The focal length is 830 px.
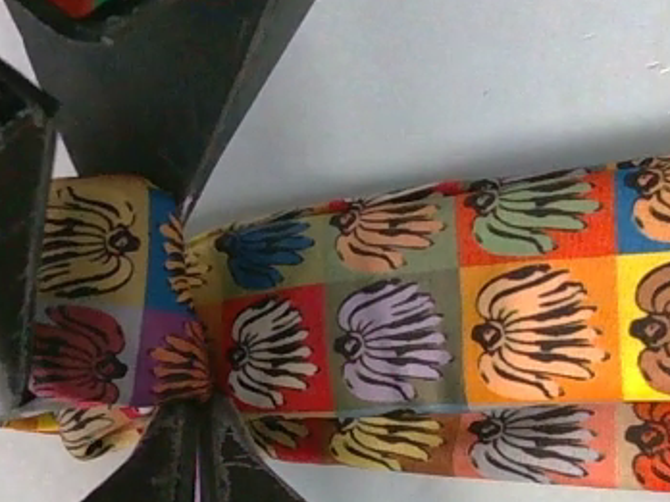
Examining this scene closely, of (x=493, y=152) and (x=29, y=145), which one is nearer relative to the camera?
(x=29, y=145)

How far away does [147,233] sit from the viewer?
130 mm

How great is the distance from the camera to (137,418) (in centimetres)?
15.0

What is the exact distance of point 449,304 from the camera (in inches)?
5.14

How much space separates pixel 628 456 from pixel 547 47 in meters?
0.065

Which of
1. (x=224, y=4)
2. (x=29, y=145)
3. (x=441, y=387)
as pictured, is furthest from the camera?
(x=441, y=387)

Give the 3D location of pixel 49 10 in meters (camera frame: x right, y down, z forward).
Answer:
(-0.026, -0.022, 0.073)

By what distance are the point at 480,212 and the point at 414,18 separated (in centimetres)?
4.0

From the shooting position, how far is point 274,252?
14.3cm

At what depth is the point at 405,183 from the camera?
0.480 ft

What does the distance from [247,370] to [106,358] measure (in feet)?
0.093

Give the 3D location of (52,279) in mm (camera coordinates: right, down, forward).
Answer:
(-44, 4, 123)

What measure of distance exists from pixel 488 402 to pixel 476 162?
0.040 metres

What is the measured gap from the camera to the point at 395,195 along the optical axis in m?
0.141

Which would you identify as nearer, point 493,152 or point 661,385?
point 661,385

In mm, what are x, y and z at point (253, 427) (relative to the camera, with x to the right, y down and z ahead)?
(-15, 32, 148)

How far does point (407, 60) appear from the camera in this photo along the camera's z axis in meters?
0.149

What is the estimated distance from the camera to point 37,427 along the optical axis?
0.531 feet

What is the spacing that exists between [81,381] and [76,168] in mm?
45

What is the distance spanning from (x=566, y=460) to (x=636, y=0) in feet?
0.230

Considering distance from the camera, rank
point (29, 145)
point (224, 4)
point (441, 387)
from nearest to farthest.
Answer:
point (29, 145) < point (224, 4) < point (441, 387)

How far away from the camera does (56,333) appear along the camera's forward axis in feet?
0.399
